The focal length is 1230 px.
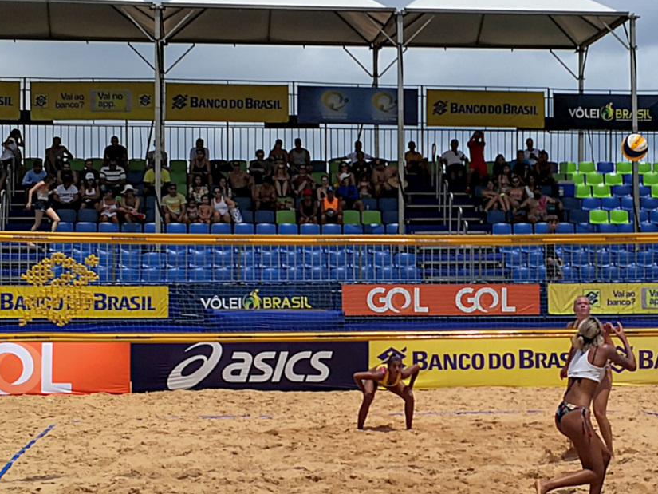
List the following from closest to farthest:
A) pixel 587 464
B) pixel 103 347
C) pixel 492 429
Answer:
pixel 587 464
pixel 492 429
pixel 103 347

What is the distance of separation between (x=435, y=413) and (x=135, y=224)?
10509mm

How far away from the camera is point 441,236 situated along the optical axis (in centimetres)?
2177

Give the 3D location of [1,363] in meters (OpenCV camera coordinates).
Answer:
(-4.91, 1.76, 19.74)

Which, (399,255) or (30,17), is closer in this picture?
(399,255)

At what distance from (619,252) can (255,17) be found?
10991 millimetres

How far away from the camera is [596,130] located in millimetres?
28808

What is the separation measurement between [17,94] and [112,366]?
36.0 ft

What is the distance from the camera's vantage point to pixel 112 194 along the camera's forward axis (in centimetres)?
2599

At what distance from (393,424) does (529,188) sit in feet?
41.7

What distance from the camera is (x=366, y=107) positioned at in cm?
2852

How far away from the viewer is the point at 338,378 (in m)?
19.9

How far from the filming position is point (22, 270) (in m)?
20.9

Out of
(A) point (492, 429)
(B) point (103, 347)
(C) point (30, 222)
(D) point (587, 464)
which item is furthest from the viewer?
(C) point (30, 222)

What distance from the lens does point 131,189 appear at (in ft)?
85.9

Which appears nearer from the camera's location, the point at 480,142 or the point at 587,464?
the point at 587,464

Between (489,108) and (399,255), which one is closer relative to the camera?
(399,255)

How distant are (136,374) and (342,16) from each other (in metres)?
11.3

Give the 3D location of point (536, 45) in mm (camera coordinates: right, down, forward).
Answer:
(5061, -4933, 29757)

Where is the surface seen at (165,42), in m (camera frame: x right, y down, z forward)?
(-3.41, -4.33, 26.82)

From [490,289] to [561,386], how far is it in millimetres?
2402

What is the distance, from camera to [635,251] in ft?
71.1

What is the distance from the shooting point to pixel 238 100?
93.9 ft
